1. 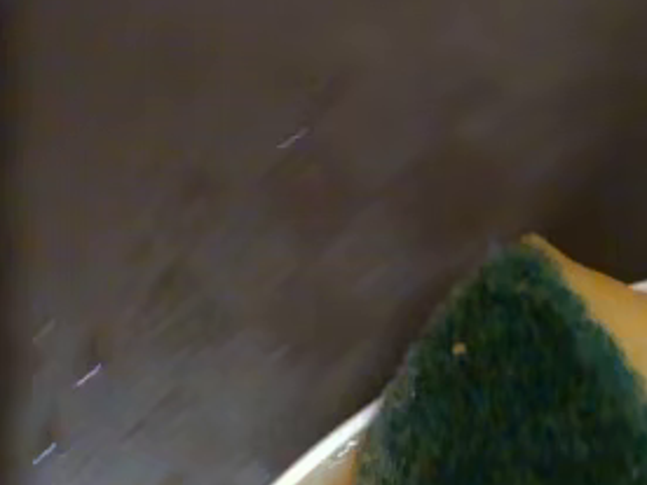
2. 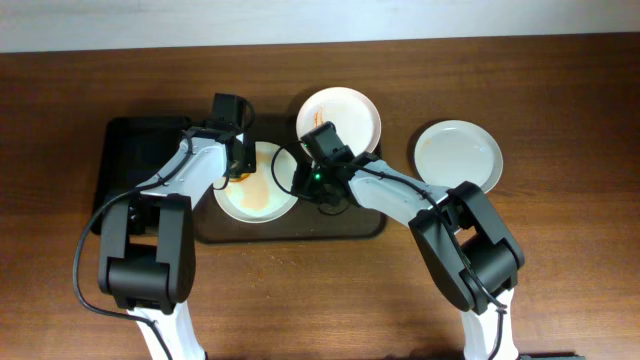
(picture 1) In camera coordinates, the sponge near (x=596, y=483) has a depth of 6.8 centimeters.
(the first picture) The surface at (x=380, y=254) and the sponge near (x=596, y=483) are 4.3 centimeters apart.
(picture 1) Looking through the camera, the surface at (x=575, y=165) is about 9.5 centimeters away.
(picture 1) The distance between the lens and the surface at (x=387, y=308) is 10.2 centimeters.
